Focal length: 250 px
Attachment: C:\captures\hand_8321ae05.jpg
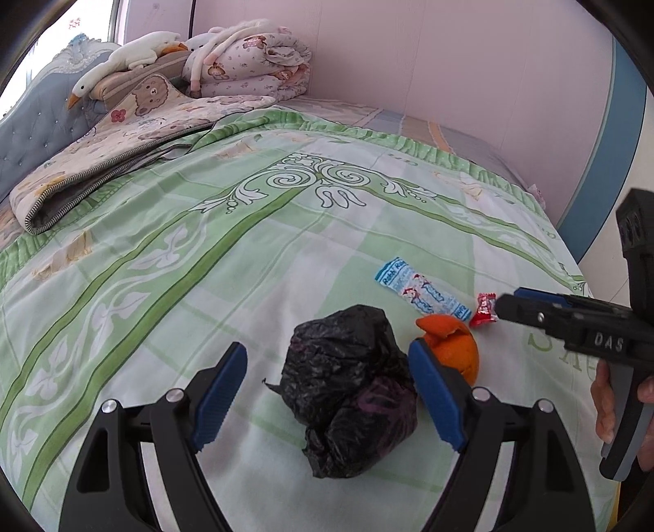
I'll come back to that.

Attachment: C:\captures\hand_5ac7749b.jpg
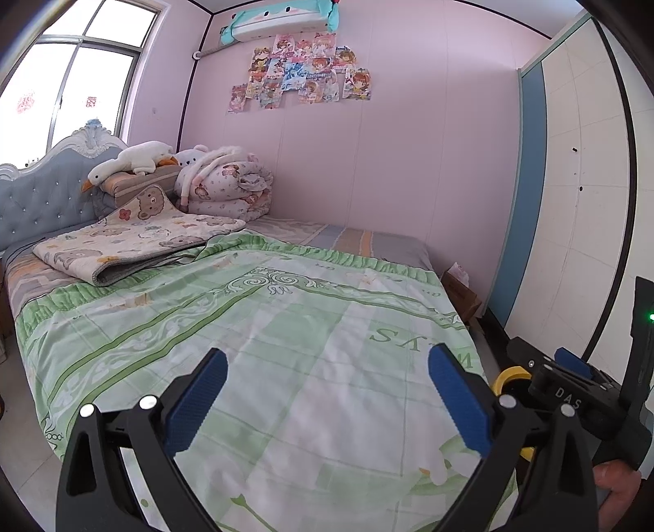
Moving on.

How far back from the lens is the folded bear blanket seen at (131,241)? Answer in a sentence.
Its depth is about 769 mm.

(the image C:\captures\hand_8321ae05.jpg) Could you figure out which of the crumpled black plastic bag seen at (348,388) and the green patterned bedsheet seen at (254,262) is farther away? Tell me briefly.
Probably the green patterned bedsheet.

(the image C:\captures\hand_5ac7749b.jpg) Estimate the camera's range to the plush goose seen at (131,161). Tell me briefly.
Close to 1154 mm.

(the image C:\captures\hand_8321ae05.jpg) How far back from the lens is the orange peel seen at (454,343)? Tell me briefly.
137 mm, roughly.

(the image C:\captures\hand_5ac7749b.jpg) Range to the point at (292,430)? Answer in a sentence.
The point at (292,430) sits about 250 mm away.

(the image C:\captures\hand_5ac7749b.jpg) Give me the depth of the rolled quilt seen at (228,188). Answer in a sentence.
The camera is 1352 mm from the rolled quilt seen at (228,188).

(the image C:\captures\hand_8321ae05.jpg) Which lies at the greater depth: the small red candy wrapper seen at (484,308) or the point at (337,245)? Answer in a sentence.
The point at (337,245) is deeper.

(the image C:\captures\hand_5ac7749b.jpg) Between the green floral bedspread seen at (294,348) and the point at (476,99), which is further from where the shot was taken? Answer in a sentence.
The point at (476,99) is further.

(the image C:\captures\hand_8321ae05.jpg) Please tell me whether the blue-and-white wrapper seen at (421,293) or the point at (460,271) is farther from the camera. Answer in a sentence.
That would be the point at (460,271).

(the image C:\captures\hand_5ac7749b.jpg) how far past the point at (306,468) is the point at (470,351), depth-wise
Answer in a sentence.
My estimate is 255 mm.

